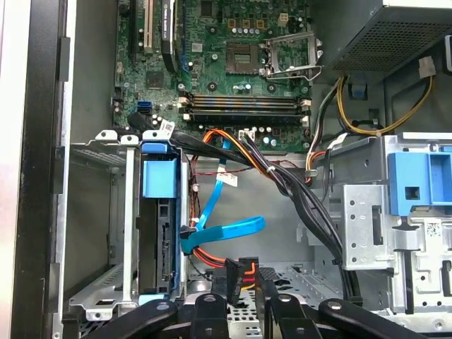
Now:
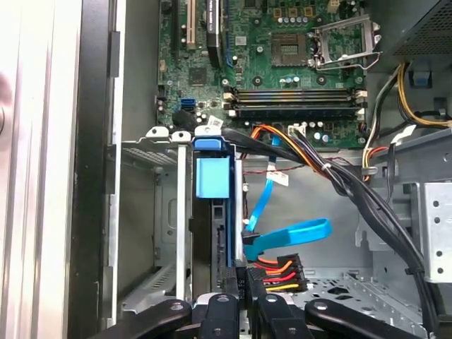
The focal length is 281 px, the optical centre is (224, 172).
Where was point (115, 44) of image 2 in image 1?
[65, 49]
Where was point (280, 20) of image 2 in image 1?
[234, 30]
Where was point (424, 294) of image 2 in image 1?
[344, 281]
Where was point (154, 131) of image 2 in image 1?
[103, 134]
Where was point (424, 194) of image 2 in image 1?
[344, 194]
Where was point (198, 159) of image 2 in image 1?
[145, 162]
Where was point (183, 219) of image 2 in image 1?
[130, 218]
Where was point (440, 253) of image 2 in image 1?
[354, 244]
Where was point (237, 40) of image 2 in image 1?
[194, 47]
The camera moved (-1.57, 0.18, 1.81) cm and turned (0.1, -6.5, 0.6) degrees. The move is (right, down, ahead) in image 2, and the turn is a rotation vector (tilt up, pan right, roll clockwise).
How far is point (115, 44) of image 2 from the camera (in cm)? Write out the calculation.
In image 1: (65, 49)
Lens distortion: small
Corrected for the turn = (65, 49) rotated by (-0.1, 6.5, -0.6) degrees = (104, 58)
Disparity in y = 58 − 44 = 14 px
Pixels from centre = 58 − 172 = -114 px
Depth = (focal length × move down − pixels from centre × move ahead) ÷ disparity = (281 × 0.18 − (-114) × 1.81) ÷ 14 = (50.58 − (-206.34)) ÷ 14 = 256.92 ÷ 14 = 18.4 cm
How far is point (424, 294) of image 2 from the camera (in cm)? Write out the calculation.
In image 1: (344, 281)
Lens distortion: small
Corrected for the turn = (344, 281) rotated by (-0.1, 6.5, -0.6) degrees = (385, 286)
Disparity in x = 385 − 424 = -39 px
Pixels from centre = 385 − 224 = 161 px
Depth = (focal length × move right − pixels from centre × move ahead) ÷ disparity = (281 × (-1.57) − 161 × 1.81) ÷ (-39) = (-441.17 − 291.41) ÷ (-39) = -732.58 ÷ (-39) = 18.8 cm
